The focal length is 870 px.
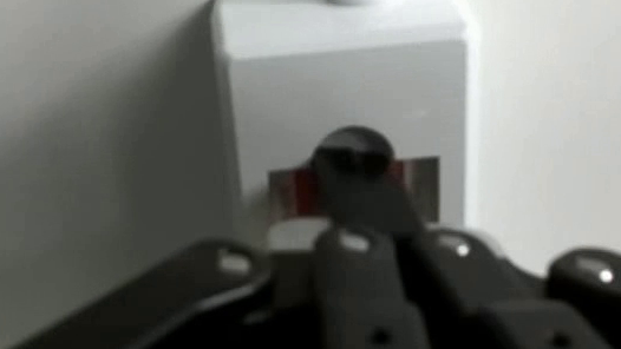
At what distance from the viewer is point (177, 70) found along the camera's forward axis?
0.657 ft

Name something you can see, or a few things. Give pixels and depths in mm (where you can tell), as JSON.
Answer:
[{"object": "switch", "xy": [302, 192]}, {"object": "strip", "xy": [350, 83], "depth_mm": 164}]

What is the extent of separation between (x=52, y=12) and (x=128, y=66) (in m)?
0.02

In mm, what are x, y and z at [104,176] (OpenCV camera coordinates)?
(-51, 0, 212)

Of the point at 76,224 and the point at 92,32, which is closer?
the point at 92,32

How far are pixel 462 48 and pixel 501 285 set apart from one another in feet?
0.19

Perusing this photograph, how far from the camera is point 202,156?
0.21m

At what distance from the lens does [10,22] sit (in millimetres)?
190

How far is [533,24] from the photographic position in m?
0.20

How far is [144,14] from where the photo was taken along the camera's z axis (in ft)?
0.63

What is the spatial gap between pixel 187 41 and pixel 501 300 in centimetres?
10.8

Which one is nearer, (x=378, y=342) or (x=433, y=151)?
(x=378, y=342)

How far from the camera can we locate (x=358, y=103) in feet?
0.54

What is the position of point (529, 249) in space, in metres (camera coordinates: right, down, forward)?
(0.055, 0.019, 0.234)

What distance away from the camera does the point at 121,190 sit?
0.21 metres

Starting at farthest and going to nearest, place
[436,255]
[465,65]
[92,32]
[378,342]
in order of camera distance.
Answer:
[92,32]
[465,65]
[436,255]
[378,342]

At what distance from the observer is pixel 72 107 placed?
202 mm
